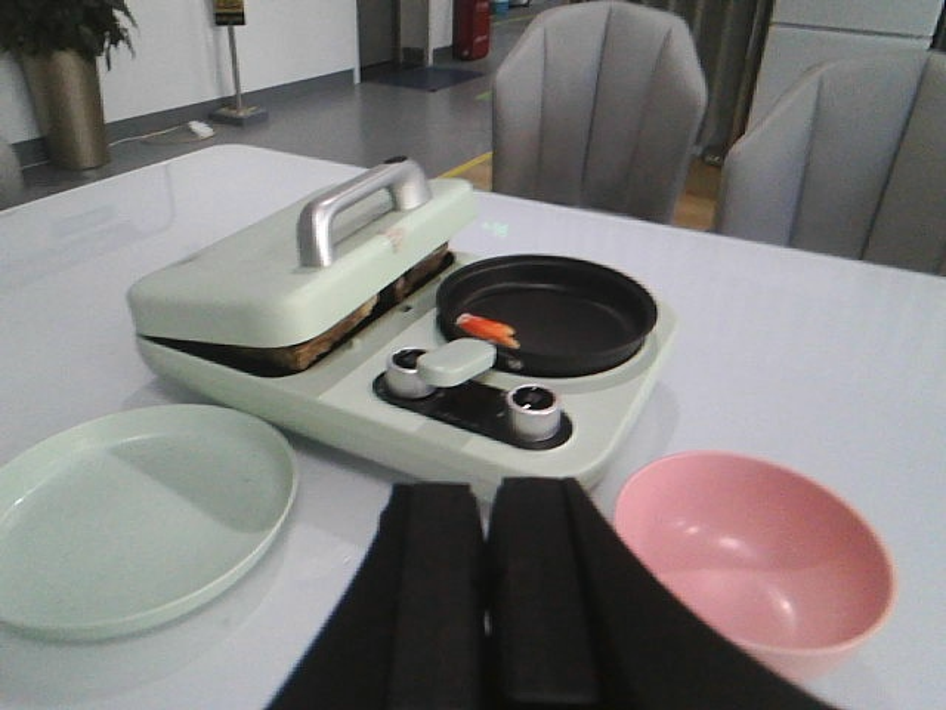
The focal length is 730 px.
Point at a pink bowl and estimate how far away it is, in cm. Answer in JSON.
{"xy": [754, 546], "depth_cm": 41.1}
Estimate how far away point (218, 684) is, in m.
0.348
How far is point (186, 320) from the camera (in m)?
0.482
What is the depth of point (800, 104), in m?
1.186
